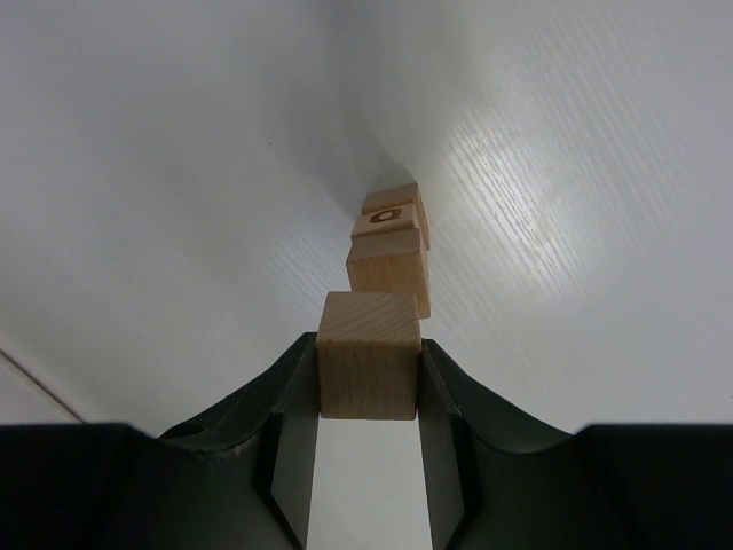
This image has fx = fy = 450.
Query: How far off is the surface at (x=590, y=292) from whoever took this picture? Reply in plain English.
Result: I'd say 0.266 meters.
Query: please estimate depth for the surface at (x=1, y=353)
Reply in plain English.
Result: 0.330 meters or so.
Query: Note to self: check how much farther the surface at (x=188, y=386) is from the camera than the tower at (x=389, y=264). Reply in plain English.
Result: That's about 0.151 meters.
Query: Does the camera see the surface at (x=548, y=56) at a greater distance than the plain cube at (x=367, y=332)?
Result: Yes.
